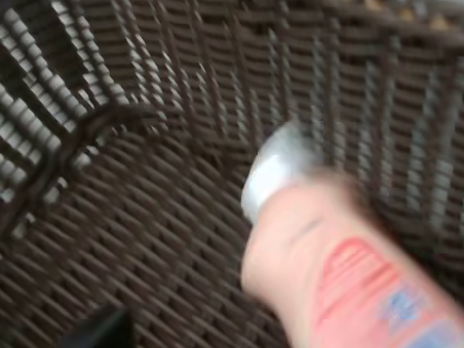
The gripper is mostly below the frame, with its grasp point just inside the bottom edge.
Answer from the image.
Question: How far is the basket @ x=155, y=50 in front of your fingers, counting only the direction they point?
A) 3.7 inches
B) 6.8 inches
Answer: B)

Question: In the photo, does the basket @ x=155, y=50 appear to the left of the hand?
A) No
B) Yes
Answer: B)

